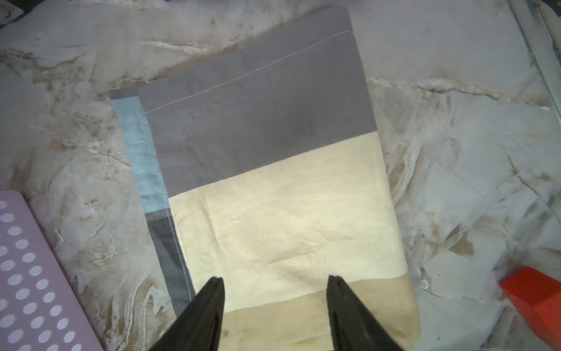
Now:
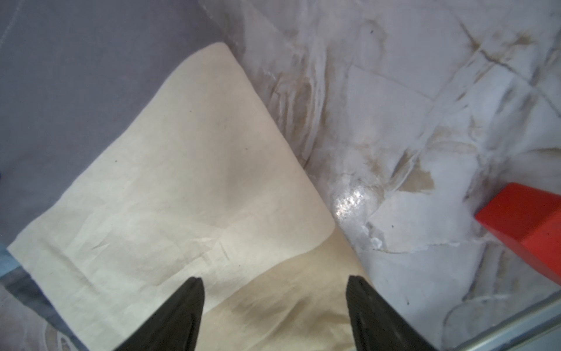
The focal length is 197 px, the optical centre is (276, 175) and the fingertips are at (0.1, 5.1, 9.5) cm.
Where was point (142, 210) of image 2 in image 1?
[277, 206]
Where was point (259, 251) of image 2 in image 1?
[351, 266]
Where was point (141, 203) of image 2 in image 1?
[279, 202]
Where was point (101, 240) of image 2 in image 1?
[238, 216]
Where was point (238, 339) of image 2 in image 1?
[320, 323]
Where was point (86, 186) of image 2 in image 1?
[252, 177]
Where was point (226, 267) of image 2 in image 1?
[321, 269]
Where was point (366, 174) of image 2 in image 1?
[428, 232]
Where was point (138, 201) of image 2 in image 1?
[277, 199]
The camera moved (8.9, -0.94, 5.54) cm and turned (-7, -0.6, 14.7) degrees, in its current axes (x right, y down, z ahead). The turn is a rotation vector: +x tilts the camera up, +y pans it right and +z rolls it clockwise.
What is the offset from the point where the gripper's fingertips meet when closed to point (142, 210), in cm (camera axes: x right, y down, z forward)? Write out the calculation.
In image 1: (277, 206)
Lens distortion: small
Without the rotation = (277, 206) rotated by (7, 0.6, -14.7) degrees = (284, 180)
Disparity in x = 284 − 142 = 142 px
Pixels from centre = 284 − 276 = 8 px
Depth = (focal length × move right − pixels from centre × move ahead) ÷ disparity = (197 × 8.9 − 8 × 5.54) ÷ 142 = (1753.3 − 44.32) ÷ 142 = 1708.98 ÷ 142 = 12.0 cm
Right of the camera = (x − centre x) × depth ÷ focal length = (142 − 276) × 12.0 ÷ 197 = -8.2 cm
Down from the camera = (y − centre y) × depth ÷ focal length = (210 − 175) × 12.0 ÷ 197 = 2.1 cm
From the fingertips = (right, down, depth) − fingertips = (-8.2, 2.1, 12.0) − (0.1, 5.1, 9.5) = (-8.3, -3.0, 2.5) cm
Between the fingers? no
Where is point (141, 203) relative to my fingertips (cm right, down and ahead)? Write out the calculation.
In image 1: (279, 202)
Lens distortion: small
Without the rotation = (279, 202) rotated by (7, 0.6, -14.7) degrees = (285, 176)
Disparity in x = 285 − 141 = 144 px
Pixels from centre = 285 − 276 = 9 px
Depth = (focal length × move right − pixels from centre × move ahead) ÷ disparity = (197 × 8.9 − 9 × 5.54) ÷ 144 = (1753.3 − 49.86) ÷ 144 = 1703.44 ÷ 144 = 11.8 cm
Right of the camera = (x − centre x) × depth ÷ focal length = (141 − 276) × 11.8 ÷ 197 = -8.1 cm
Down from the camera = (y − centre y) × depth ÷ focal length = (203 − 175) × 11.8 ÷ 197 = 1.7 cm
From the fingertips = (right, down, depth) − fingertips = (-8.1, 1.7, 11.8) − (0.1, 5.1, 9.5) = (-8.2, -3.4, 2.3) cm
Between the fingers? no
